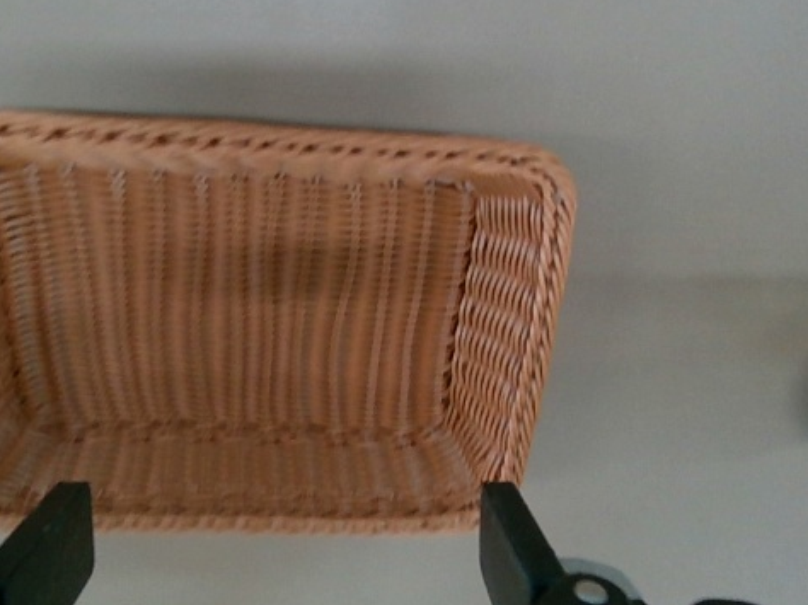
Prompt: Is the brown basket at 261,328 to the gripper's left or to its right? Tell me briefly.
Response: Left, I think.

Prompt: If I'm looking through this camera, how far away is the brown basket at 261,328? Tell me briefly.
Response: Roughly 405 millimeters from the viewpoint.

